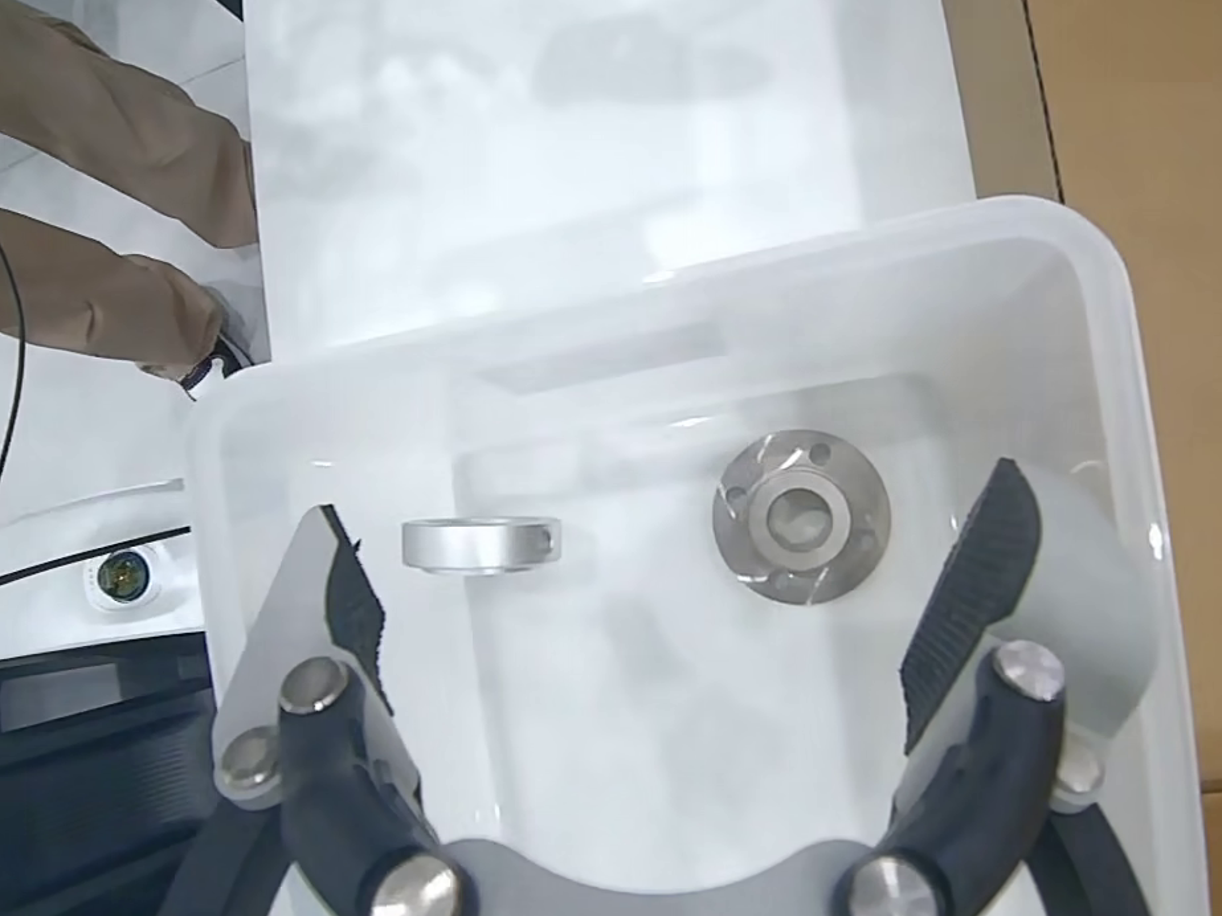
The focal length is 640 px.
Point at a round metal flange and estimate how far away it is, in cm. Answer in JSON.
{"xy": [801, 516], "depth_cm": 20.3}
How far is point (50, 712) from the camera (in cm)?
57.1
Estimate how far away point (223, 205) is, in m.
0.765
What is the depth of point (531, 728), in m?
0.224
